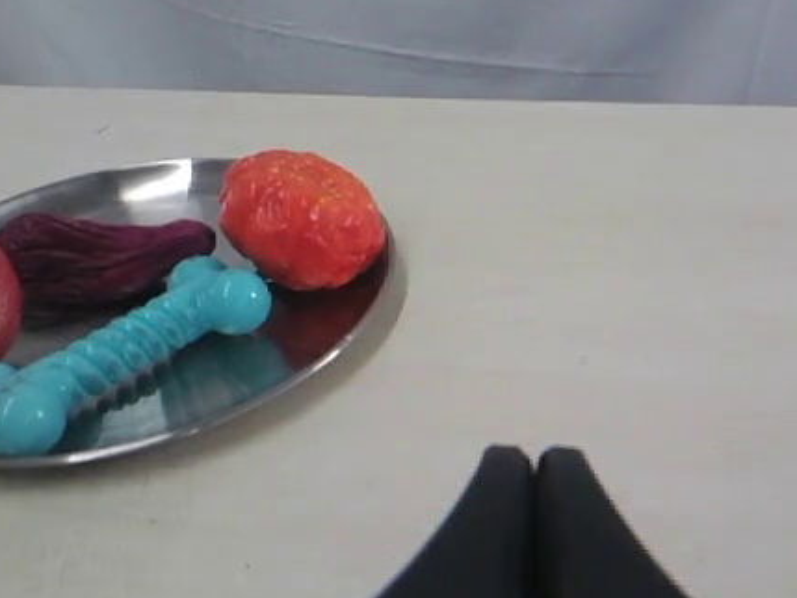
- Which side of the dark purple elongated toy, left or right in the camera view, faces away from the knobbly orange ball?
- left
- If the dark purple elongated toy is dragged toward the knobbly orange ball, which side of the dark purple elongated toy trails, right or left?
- left
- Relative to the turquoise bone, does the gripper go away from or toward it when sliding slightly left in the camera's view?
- toward
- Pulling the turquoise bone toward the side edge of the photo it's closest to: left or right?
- left
